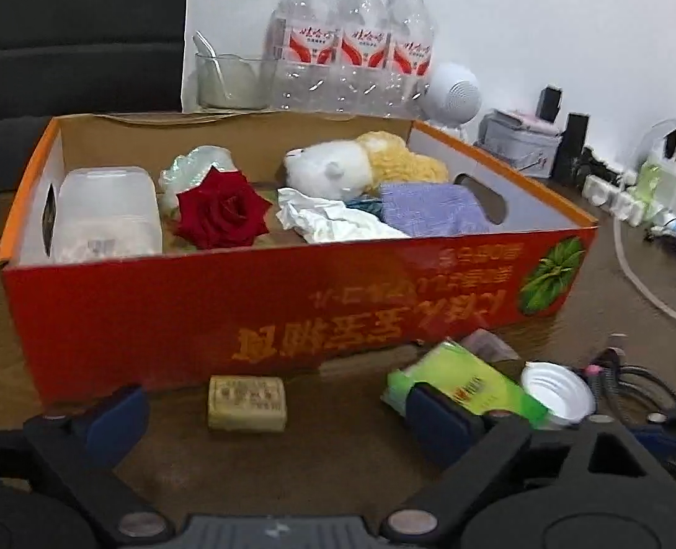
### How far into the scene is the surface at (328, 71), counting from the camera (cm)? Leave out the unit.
45.8

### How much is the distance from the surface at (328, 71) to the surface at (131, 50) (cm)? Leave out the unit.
21.1

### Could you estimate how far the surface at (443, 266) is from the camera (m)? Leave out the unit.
0.210

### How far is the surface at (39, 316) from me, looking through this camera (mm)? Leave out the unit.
134

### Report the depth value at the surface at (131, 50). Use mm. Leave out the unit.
319

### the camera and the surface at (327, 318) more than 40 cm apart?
no

